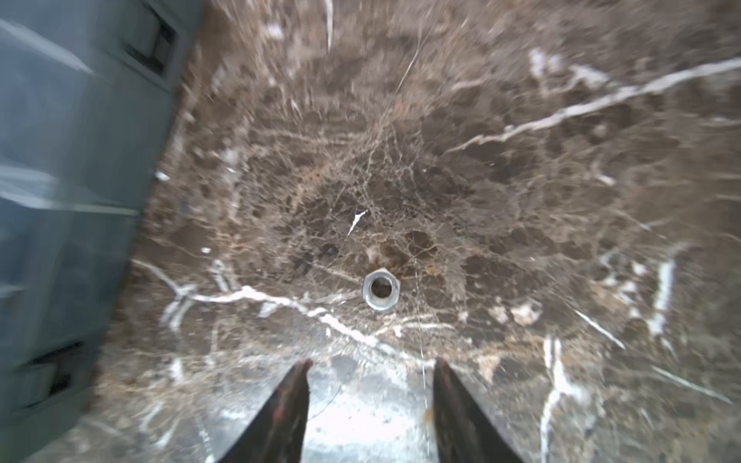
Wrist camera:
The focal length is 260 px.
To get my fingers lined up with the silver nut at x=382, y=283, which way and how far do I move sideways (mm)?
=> 7 mm to the right
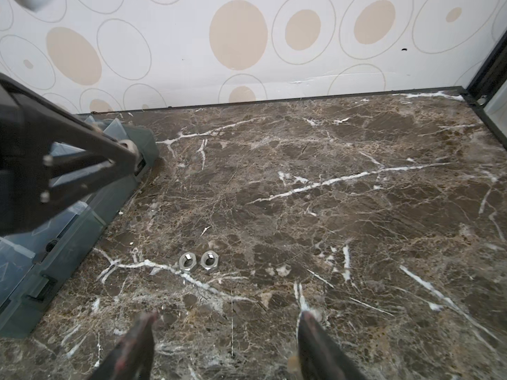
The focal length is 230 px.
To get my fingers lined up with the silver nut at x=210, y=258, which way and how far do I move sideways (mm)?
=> 19 mm to the left
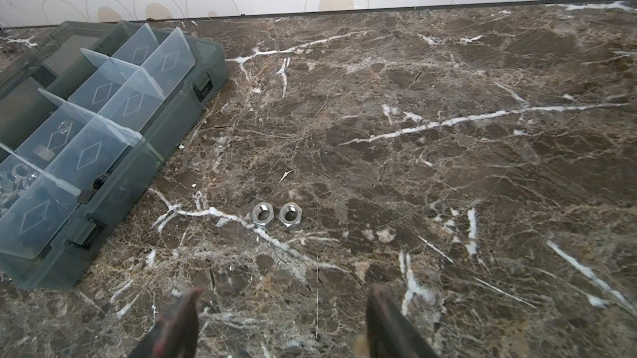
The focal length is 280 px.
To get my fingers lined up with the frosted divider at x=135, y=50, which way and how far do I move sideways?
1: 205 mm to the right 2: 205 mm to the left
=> 2
